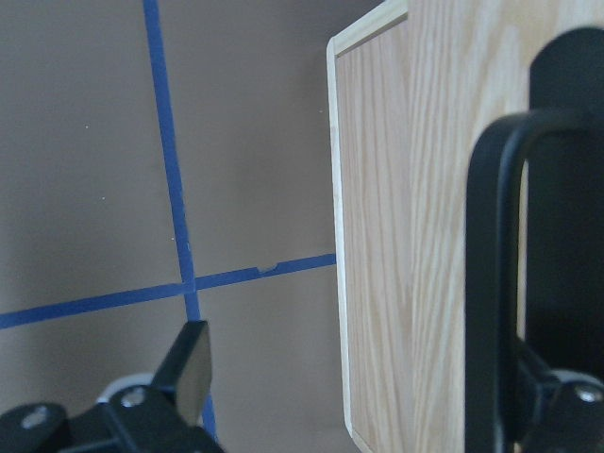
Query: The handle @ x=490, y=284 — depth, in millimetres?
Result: ~112mm
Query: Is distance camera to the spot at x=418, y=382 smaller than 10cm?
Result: No
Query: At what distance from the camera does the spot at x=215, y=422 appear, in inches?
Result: ~14.0in
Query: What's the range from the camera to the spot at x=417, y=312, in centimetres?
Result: ~25.4cm
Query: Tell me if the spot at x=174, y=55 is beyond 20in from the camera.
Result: No
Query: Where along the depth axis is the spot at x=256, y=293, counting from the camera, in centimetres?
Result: ~35.2cm
